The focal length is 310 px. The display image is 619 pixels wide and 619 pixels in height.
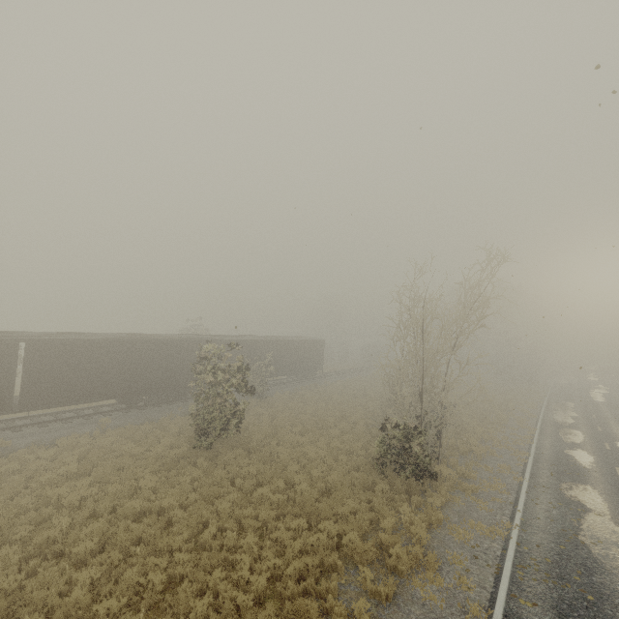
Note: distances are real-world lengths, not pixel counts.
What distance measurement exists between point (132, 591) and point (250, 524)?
348cm

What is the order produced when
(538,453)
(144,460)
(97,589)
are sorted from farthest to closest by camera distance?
(538,453), (144,460), (97,589)

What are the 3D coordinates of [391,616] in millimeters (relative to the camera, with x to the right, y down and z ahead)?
(1953, 7337, 7395)

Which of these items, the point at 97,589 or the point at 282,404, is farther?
the point at 282,404

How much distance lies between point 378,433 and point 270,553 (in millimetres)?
12128

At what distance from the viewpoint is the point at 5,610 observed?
22.8ft

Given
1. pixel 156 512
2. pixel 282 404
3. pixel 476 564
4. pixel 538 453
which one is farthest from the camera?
pixel 282 404

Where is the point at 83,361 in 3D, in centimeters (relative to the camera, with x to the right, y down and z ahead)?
(-1282, 294, 1756)

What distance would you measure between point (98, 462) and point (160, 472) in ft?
9.98

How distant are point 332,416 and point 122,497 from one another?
15.2 m

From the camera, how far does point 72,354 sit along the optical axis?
1711 centimetres

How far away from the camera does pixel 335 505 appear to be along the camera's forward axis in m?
11.7

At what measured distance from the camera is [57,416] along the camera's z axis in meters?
18.3

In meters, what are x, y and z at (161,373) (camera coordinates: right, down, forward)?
(-10.15, 4.40, 21.16)

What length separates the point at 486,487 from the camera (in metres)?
13.9

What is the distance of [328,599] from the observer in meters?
7.55

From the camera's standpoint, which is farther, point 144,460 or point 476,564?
point 144,460

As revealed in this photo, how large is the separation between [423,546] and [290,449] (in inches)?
326

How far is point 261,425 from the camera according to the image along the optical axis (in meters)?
20.3

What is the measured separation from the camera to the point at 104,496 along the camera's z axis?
10789 mm

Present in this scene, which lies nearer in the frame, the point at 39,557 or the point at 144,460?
the point at 39,557
